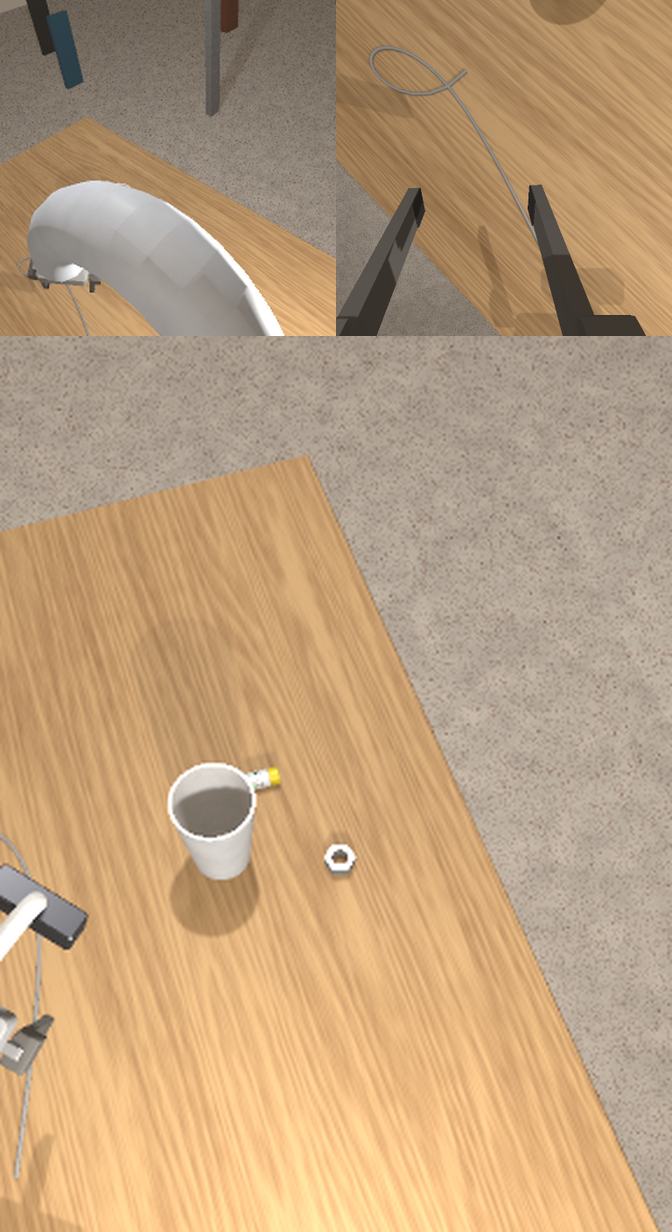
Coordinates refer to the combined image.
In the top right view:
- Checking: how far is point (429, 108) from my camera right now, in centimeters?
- 28.1 cm.
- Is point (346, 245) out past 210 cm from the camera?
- No.
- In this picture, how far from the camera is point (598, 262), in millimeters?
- 272 mm.
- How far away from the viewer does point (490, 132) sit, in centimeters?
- 27.2 cm.
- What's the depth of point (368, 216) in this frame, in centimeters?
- 133.9 cm.
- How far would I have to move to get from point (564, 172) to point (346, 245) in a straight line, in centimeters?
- 164.7 cm.
